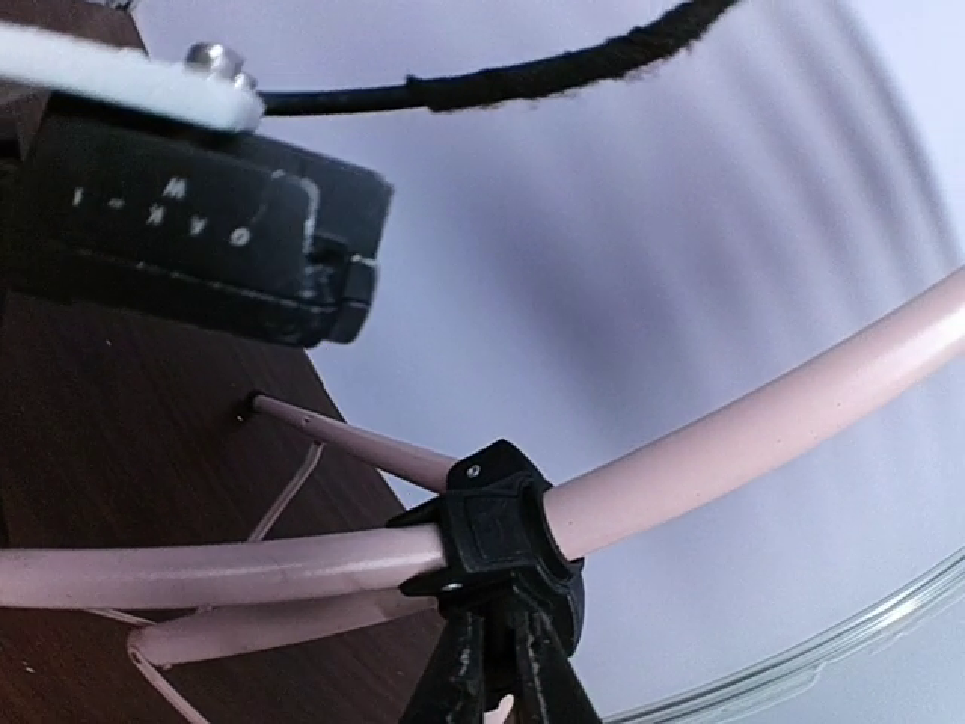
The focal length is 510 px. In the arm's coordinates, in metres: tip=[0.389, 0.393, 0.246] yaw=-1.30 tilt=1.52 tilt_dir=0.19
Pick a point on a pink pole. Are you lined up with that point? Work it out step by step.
Pink pole: at (786, 418)
Going straight down, the gripper lands at: (497, 633)
Error right in the picture ≈ 0.003 m
Error up in the picture ≈ 0.023 m
Picture right, in the arm's axes = (cos(yaw), sin(yaw)) = (cos(-1.30), sin(-1.30)) = (0.267, -0.964)
Picture up, in the arm's axes = (-sin(yaw), cos(yaw)) = (0.964, 0.267)
Move = error right × picture right + error up × picture up = 0.003 × (0.267, -0.964) + 0.023 × (0.964, 0.267) = (0.023, 0.003) m
New position = tip + move = (0.389, 0.393) + (0.023, 0.003) = (0.412, 0.396) m
Distance to move = √(0.023² + 0.003²) = 0.023 m
Lined up (within 0.02 m)? 0.023 ≥ 0.02, so no
